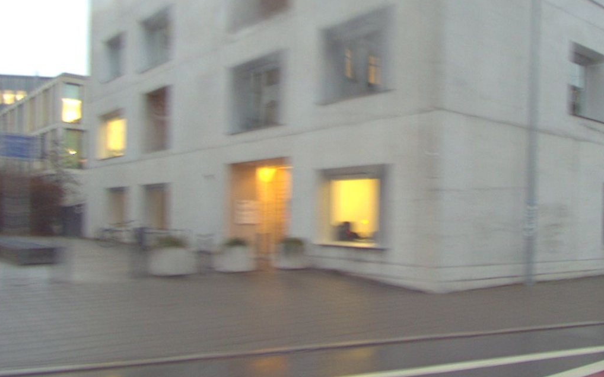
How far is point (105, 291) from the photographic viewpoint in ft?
35.5

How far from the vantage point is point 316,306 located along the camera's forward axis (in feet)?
33.1

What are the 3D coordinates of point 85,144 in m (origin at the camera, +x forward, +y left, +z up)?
(31.64, 11.12, 2.14)

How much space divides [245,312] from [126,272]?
491 cm

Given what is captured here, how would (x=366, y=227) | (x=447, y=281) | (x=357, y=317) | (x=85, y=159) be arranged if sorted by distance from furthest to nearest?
1. (x=85, y=159)
2. (x=366, y=227)
3. (x=447, y=281)
4. (x=357, y=317)

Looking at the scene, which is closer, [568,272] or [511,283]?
[511,283]

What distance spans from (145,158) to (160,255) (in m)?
12.9

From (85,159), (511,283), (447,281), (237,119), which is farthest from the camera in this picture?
(85,159)

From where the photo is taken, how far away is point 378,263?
1371 centimetres

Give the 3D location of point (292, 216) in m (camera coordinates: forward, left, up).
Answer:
(16.60, 0.25, -0.75)

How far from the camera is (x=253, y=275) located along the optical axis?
13367mm

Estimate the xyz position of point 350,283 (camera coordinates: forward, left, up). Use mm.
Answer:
(12631, -1068, -1990)

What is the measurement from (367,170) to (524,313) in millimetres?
5617

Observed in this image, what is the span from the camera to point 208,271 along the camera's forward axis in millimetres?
13722

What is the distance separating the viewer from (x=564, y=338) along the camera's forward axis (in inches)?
584

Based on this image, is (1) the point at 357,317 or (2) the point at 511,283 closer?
(1) the point at 357,317

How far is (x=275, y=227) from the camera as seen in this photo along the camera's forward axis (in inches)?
817

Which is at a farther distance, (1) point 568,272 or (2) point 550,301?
(1) point 568,272

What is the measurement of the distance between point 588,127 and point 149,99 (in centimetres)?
1759

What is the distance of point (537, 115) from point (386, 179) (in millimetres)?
4272

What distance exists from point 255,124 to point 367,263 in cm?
818

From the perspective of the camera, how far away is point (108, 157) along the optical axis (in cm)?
2890

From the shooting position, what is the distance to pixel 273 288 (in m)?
11.8
